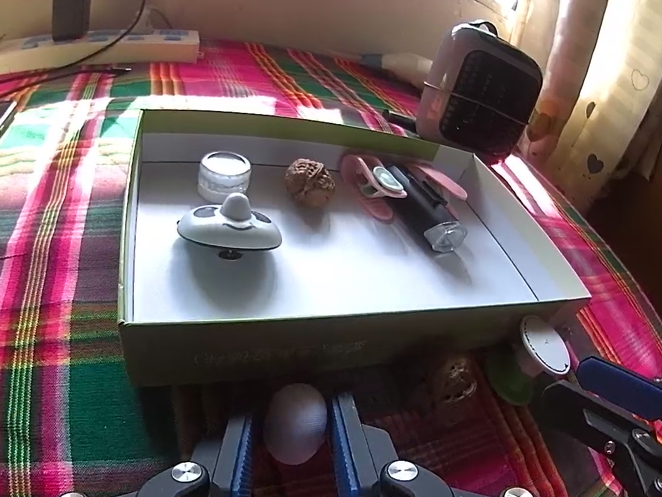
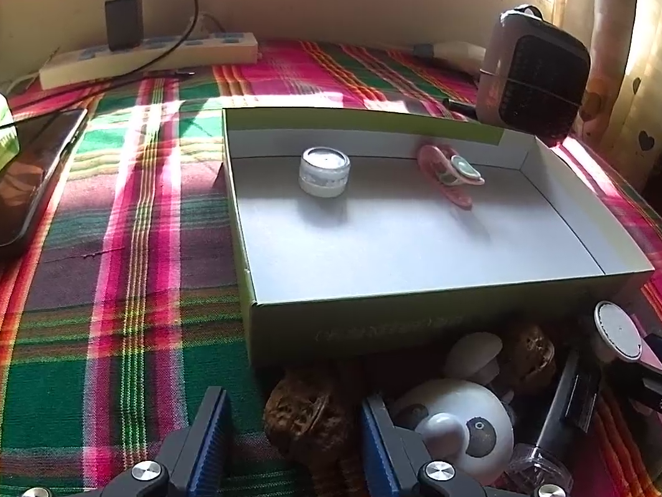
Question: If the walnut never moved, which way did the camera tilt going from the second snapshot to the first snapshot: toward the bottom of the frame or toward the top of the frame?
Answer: Toward the bottom of the frame

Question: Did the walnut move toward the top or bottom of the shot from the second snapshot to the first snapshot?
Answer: Top

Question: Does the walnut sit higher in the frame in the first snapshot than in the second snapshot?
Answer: Yes

